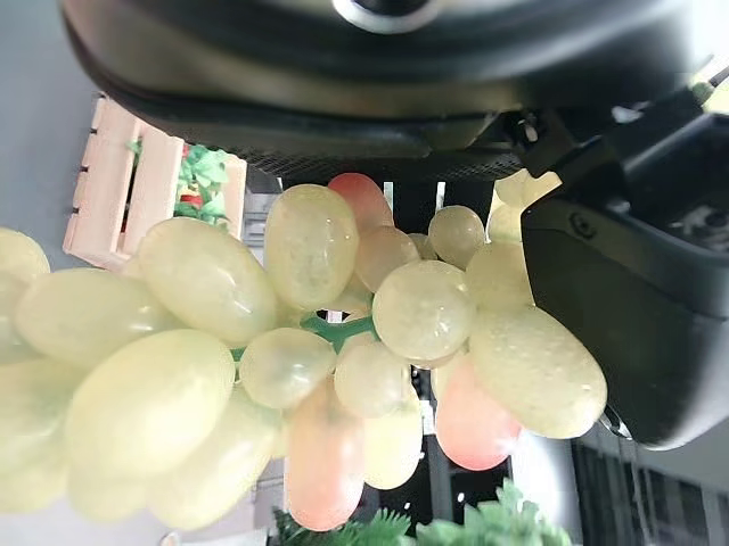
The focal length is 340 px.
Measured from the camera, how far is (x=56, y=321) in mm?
69

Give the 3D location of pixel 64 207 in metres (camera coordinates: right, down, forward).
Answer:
(-0.431, -0.106, 0.479)

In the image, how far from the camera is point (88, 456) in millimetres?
64

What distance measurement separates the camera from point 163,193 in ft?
1.72

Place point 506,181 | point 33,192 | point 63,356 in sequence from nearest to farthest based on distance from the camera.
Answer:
point 63,356, point 506,181, point 33,192

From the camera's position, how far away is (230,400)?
7.9 centimetres

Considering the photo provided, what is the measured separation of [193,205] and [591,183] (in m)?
0.69

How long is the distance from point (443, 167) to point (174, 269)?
0.06 meters

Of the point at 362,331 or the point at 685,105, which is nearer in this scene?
the point at 685,105

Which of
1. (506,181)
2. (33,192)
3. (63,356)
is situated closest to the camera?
(63,356)

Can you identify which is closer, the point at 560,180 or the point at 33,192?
the point at 560,180

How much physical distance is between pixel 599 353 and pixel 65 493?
11.3 centimetres

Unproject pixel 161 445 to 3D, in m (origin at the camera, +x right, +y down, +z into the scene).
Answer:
(-0.041, 0.030, 0.067)

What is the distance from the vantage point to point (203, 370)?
0.237 ft

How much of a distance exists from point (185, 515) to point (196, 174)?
72.5cm

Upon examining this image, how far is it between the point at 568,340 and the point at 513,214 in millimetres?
46

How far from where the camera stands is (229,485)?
7.8 centimetres

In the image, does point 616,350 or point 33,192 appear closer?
point 616,350

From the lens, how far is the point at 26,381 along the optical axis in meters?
0.07

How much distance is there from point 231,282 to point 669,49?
0.08 metres

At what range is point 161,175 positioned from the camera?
53.2 cm

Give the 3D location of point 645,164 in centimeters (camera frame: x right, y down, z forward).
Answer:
(3.8, -1.7, 5.1)

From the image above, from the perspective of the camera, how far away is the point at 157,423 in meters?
0.07
